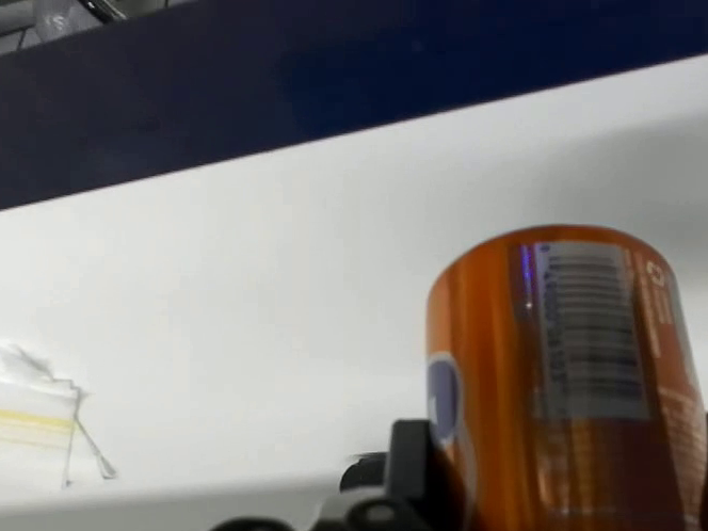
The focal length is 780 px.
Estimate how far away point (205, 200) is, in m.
0.224
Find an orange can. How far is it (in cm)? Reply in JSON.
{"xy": [561, 369], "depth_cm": 14.2}
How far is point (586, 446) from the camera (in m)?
0.134
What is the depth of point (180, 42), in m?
0.243
